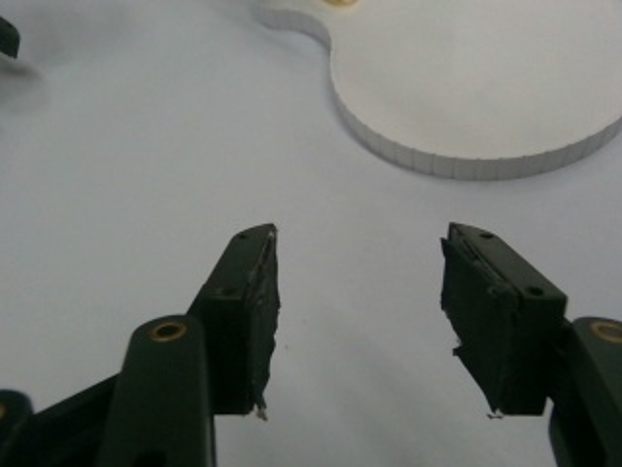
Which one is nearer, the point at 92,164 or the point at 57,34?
the point at 92,164

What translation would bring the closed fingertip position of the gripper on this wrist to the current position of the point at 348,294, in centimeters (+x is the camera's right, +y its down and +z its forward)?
(0.4, 2.1, 7.8)

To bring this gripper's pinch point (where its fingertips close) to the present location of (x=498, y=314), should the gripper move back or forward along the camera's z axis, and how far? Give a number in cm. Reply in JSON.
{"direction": "back", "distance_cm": 3.8}

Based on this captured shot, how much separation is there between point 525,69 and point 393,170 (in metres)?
0.087

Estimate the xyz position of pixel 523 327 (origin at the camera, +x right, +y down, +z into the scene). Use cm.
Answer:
(3.6, 1.6, 7.0)

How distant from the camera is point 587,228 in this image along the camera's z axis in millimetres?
179

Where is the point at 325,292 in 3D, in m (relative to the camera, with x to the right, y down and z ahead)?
(0.007, 0.027, 0.193)

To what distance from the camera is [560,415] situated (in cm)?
6.6

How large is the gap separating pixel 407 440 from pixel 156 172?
0.199 meters

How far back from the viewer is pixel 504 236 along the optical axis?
18.6 cm

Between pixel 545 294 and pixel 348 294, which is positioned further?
pixel 348 294

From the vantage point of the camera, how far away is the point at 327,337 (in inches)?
7.20

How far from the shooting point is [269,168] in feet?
0.780

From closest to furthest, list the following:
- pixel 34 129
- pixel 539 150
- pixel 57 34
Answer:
1. pixel 539 150
2. pixel 34 129
3. pixel 57 34

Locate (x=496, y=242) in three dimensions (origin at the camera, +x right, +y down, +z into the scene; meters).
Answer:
(0.040, 0.002, 0.090)

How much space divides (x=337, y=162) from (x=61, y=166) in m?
0.184

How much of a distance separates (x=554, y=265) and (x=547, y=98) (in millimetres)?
86

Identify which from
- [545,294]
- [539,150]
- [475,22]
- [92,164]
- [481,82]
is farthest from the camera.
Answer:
[92,164]

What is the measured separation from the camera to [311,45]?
282 millimetres

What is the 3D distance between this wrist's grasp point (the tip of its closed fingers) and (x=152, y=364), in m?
0.063

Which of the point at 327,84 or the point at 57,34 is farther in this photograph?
the point at 57,34

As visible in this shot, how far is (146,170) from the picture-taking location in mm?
259

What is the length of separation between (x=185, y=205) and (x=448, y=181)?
141mm

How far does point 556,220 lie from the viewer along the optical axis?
0.605 feet

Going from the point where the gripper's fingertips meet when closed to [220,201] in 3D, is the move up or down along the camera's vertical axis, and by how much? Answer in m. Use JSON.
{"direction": "up", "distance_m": 0.024}

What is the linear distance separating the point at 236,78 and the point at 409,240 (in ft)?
0.549

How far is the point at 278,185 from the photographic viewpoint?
230 mm
